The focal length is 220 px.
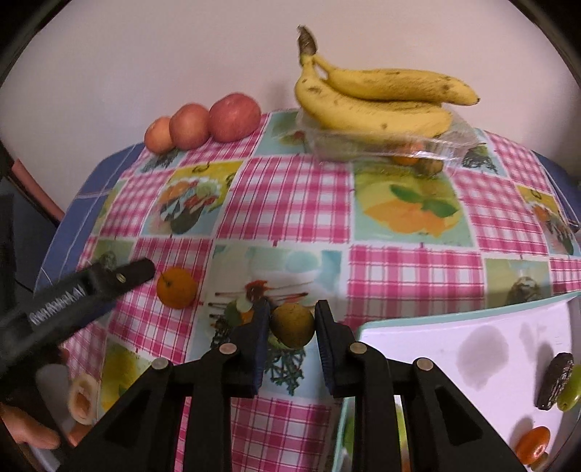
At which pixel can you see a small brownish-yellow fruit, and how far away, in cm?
(292, 325), 10.9 cm

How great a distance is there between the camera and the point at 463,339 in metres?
0.118

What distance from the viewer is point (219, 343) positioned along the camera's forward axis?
0.521 feet

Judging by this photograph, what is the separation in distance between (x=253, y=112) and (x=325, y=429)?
351 mm

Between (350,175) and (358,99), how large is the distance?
85mm

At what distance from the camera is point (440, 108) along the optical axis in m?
0.159

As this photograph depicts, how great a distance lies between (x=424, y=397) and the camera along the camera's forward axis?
1.89 inches

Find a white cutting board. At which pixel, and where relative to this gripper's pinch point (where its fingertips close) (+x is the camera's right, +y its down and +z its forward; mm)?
[468,349], offset (133, 38, -16)

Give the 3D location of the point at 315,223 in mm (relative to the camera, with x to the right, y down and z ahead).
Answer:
(21, -22, 187)

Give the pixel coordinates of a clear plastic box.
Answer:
[385,143]

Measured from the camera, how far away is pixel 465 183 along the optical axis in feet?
0.602

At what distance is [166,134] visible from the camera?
11.57 inches

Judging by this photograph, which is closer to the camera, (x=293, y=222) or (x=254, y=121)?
(x=293, y=222)

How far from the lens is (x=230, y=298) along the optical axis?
0.574 ft

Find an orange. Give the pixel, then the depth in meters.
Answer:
[176,288], 0.160 meters

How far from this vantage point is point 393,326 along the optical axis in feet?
0.394

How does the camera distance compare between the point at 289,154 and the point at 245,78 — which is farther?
the point at 245,78

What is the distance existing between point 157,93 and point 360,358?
0.498 meters

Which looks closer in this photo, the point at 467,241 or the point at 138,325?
the point at 467,241

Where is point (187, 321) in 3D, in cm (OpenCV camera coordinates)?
(-8.9, 6.2, 17.2)

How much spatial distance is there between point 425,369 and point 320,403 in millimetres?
94
